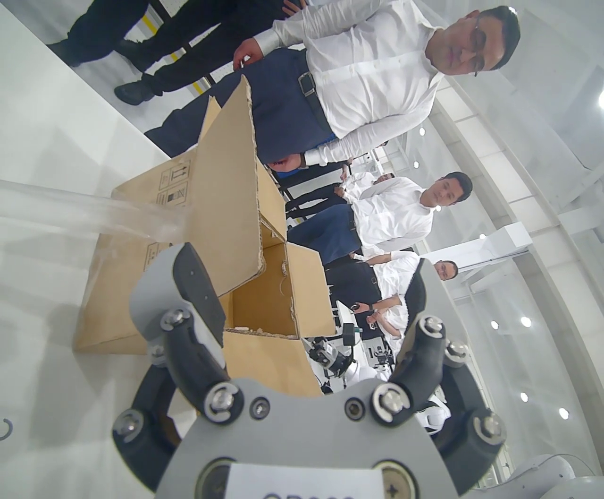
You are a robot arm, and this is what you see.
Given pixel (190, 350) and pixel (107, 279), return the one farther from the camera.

pixel (107, 279)

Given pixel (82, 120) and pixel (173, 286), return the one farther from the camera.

pixel (82, 120)

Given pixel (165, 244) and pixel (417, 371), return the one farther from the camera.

pixel (165, 244)

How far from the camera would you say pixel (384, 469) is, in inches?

roughly 1.9 inches

